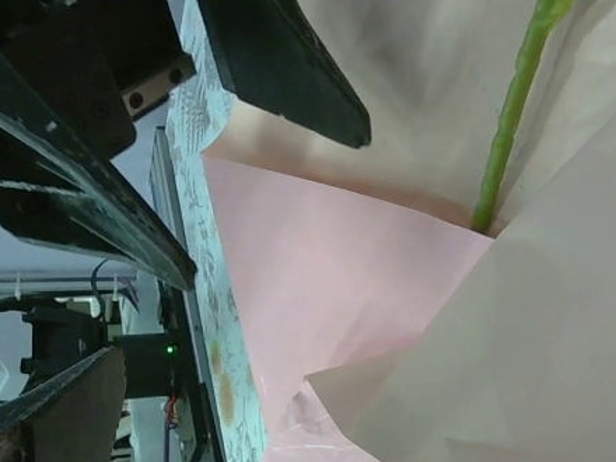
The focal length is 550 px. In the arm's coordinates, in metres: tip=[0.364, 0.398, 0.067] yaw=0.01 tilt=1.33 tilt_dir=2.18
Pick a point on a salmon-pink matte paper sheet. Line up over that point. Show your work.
Salmon-pink matte paper sheet: at (340, 273)
Going straight down, the gripper lands at: (432, 355)
Offset right in the image: about -0.042 m
Offset up in the image: about 0.029 m
Image right, in the arm's axes = (cos(yaw), sin(yaw)) = (cos(0.01), sin(0.01)) = (1.000, 0.010)
Image up, in the arm's axes = (-sin(yaw), cos(yaw)) = (-0.010, 1.000)
Move = offset right * image right + offset up * image up = -0.042 * (1.000, 0.010) + 0.029 * (-0.010, 1.000) = (-0.042, 0.029) m
Target = tip + move = (0.364, 0.398) + (-0.042, 0.029) = (0.322, 0.427) m
Length of the move = sqrt((-0.042)^2 + 0.029^2) = 0.051 m
Already lined up (within 0.02 m)? 0.051 >= 0.02, so no
